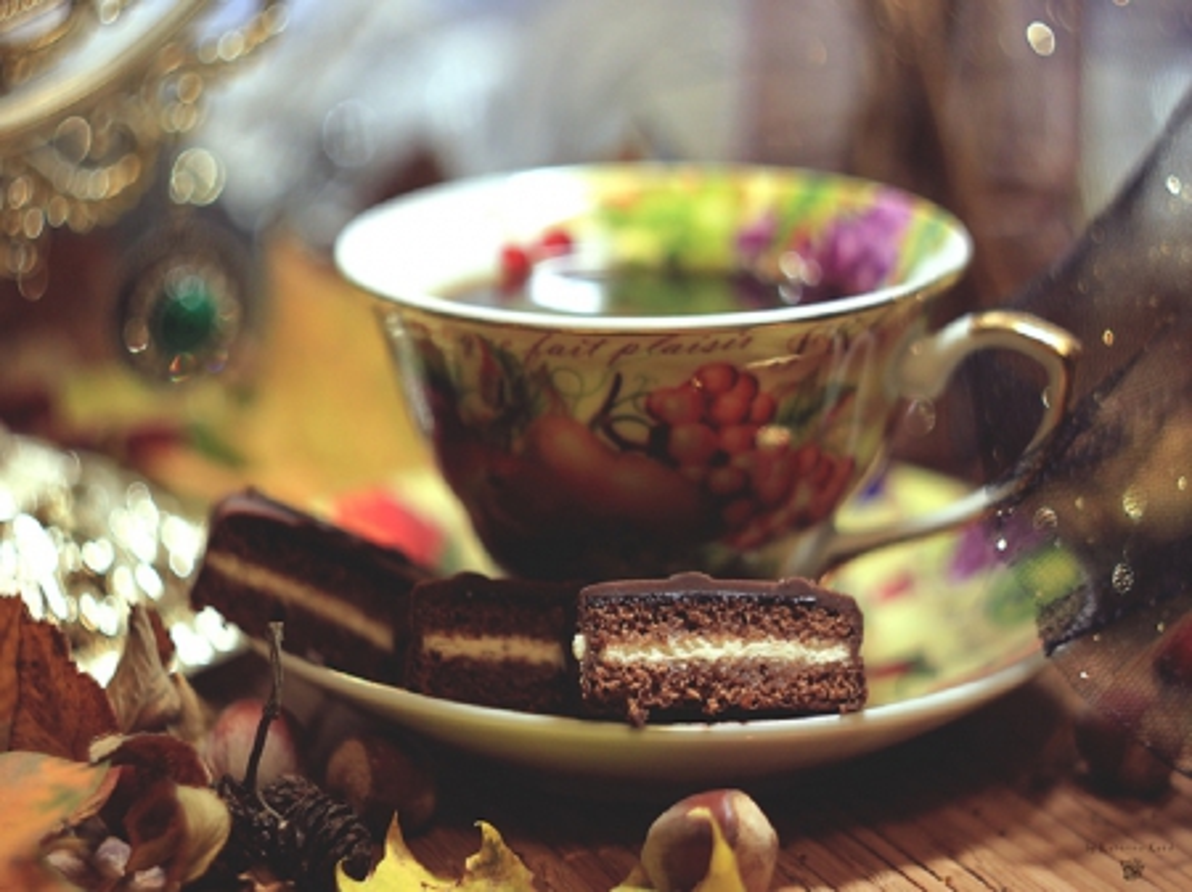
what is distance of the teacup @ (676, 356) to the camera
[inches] 12.4
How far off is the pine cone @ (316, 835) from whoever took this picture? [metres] 0.283
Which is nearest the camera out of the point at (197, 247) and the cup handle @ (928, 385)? cup handle @ (928, 385)
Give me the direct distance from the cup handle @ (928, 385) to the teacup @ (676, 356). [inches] 2.0
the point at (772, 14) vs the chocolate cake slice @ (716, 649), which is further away point at (772, 14)
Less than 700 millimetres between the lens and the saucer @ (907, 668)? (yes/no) yes
